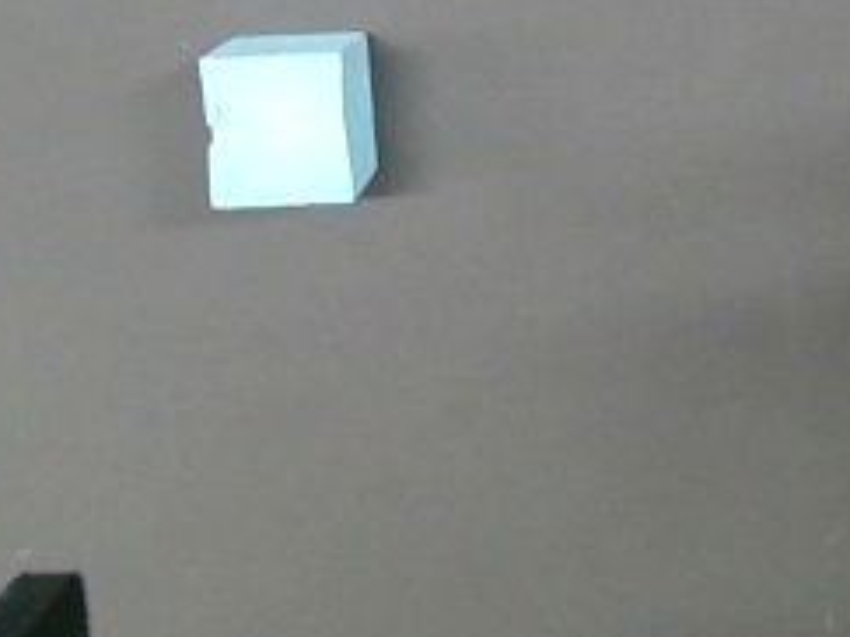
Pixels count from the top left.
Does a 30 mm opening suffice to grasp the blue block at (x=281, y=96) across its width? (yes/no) no
